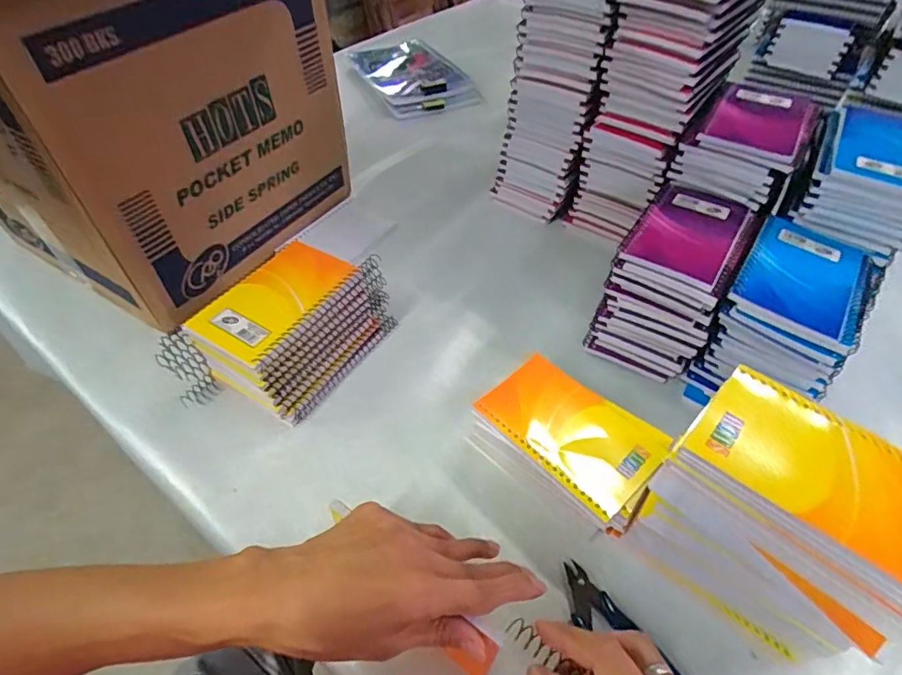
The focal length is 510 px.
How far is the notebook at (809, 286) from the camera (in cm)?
43.3
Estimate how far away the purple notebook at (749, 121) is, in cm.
49.4
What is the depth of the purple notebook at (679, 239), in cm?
47.2
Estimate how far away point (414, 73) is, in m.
0.89
